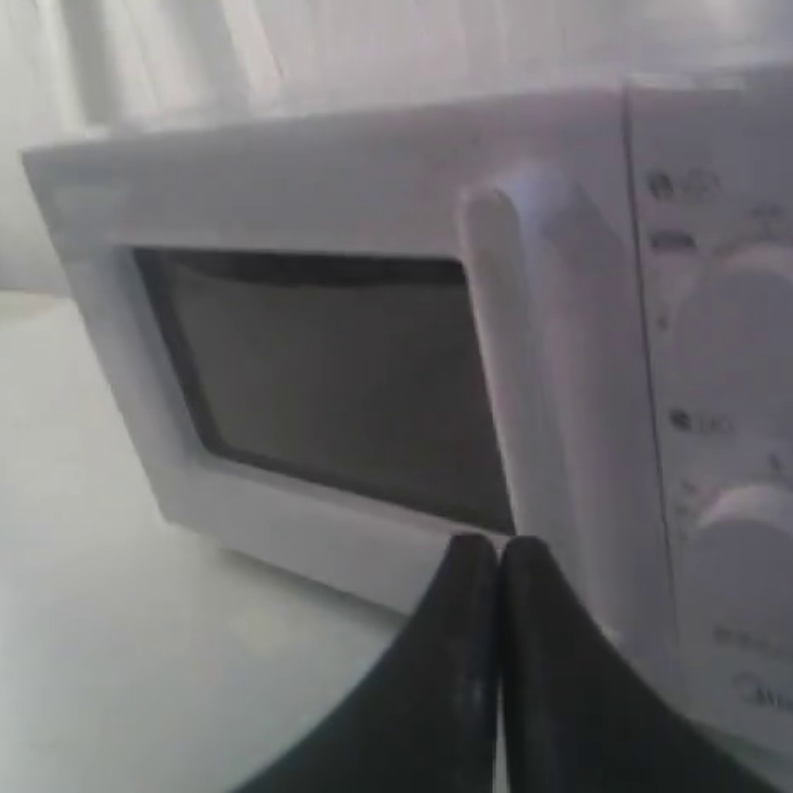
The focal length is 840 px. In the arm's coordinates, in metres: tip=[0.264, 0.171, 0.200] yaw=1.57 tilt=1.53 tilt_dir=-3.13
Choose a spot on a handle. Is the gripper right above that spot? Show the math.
Handle: pixel (531, 328)
Going straight down, the gripper lands: below the image
Gap right in the image ~ 0.012 m
Gap up in the image ~ 0.136 m
Image right, in the arm's axes = (cos(yaw), sin(yaw)) = (cos(1.57), sin(1.57)) = (0.001, 1.000)
Image up, in the arm's axes = (-sin(yaw), cos(yaw)) = (-1.000, 0.001)
Move = gap right * image right + gap up * image up = 0.012 * (0.001, 1.000) + 0.136 * (-1.000, 0.001) = (-0.136, 0.012) m
Target = tip + move = (0.264, 0.171) + (-0.136, 0.012) = (0.128, 0.183) m
Length of the move = sqrt((-0.136)**2 + 0.012**2) = 0.137 m
Lined up (within 0.02 m)? 0.137 >= 0.02, so no
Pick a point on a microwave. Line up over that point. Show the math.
Microwave: pixel (510, 395)
Going straight down, the gripper lands: below the image
Gap right in the image ~ 0.002 m
Gap up in the image ~ 0.142 m
Image right, in the arm's axes = (cos(yaw), sin(yaw)) = (cos(1.57), sin(1.57)) = (0.001, 1.000)
Image up, in the arm's axes = (-sin(yaw), cos(yaw)) = (-1.000, 0.001)
Move = gap right * image right + gap up * image up = 0.002 * (0.001, 1.000) + 0.142 * (-1.000, 0.001) = (-0.142, 0.002) m
Target = tip + move = (0.264, 0.171) + (-0.142, 0.002) = (0.122, 0.173) m
Length of the move = sqrt((-0.142)**2 + 0.002**2) = 0.142 m
Lined up to begin with (within 0.02 m)? 0.142 >= 0.02, so no
